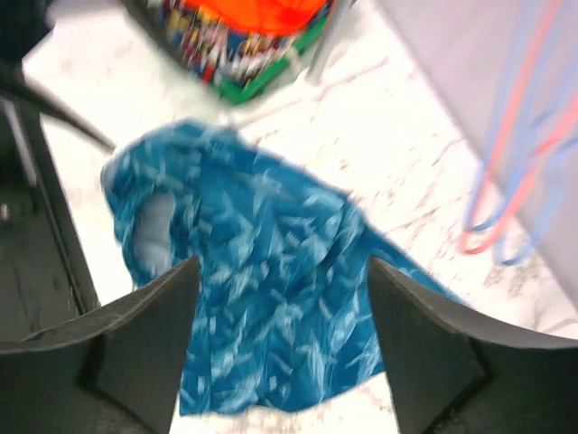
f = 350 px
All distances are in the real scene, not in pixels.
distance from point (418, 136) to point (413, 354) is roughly 649 millimeters
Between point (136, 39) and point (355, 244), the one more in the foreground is point (355, 244).
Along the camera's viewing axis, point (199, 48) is 574 millimeters out.
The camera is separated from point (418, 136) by 676 millimeters.
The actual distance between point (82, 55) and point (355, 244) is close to 574 millimeters.
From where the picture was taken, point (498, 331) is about 73 millimeters away.
